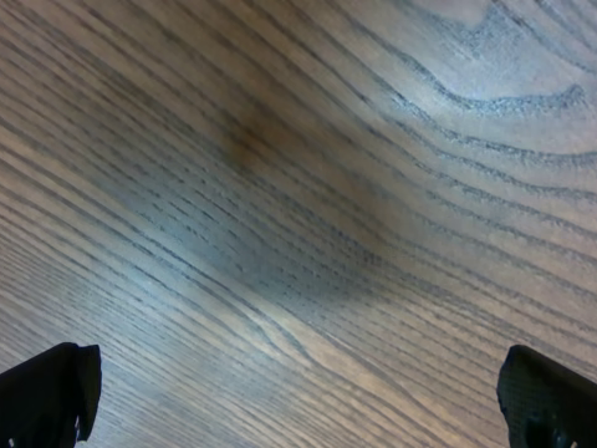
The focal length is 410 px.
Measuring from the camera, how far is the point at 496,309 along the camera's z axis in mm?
157

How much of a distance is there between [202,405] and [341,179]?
0.12 meters

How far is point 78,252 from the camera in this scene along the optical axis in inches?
6.09

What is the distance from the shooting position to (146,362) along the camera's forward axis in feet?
0.57

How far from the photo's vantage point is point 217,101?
0.13m

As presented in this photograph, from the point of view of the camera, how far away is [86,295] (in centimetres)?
16.3

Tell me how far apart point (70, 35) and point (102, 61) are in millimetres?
12

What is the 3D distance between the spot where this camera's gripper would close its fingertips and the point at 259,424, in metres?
0.11

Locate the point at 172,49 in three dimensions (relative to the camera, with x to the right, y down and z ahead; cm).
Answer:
(-4.0, -5.5, 12.5)

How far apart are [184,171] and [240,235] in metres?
0.03

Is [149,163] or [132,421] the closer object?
[149,163]

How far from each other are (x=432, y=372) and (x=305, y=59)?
13.3cm

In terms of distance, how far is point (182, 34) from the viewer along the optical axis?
0.12 metres

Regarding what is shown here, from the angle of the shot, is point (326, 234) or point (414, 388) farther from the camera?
point (414, 388)

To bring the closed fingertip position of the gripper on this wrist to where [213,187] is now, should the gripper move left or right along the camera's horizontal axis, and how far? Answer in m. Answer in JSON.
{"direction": "left", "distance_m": 0.026}

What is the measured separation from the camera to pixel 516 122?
0.425ft

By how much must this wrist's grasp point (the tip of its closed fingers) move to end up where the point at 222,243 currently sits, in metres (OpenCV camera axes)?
(-0.024, -0.027, 0.055)

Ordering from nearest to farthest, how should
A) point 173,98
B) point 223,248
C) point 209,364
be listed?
1. point 173,98
2. point 223,248
3. point 209,364

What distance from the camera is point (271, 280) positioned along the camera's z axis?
0.511 ft

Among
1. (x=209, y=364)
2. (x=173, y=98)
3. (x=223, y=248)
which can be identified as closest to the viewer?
(x=173, y=98)

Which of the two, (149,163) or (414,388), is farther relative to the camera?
(414,388)

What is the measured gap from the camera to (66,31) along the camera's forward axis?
0.406 feet

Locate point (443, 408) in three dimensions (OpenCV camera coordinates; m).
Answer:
(0.063, 0.081, 0.177)

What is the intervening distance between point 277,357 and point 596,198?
0.429 ft

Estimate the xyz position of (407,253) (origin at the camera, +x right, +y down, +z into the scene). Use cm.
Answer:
(4.0, 1.1, 14.9)

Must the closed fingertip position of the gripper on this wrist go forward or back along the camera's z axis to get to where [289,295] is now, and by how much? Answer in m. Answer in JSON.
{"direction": "forward", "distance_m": 0.063}
